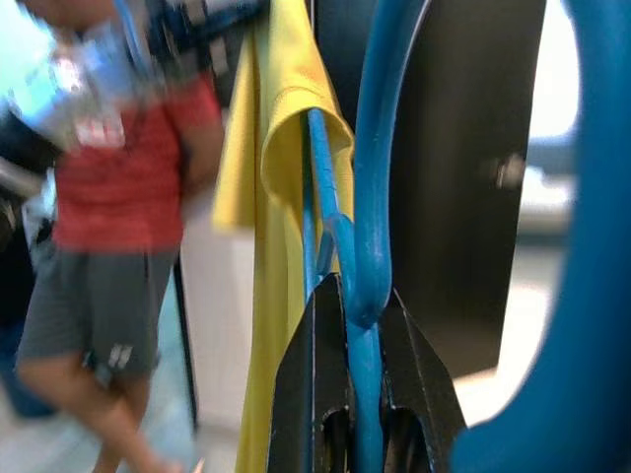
3D distance between the spot at 596,53 and the spot at 379,249: 5 centimeters
camera depth of the spot at 596,53: 6 centimeters
less depth (the spot at 161,221 vs the spot at 601,171): the spot at 601,171
measured depth of the spot at 96,351: 92 centimeters
spatial distance the spot at 161,221 to the spot at 96,351: 34 centimeters
the spot at 39,70 compared to the spot at 379,249, nearer: the spot at 379,249
the spot at 68,92 distance from lens: 31 centimeters
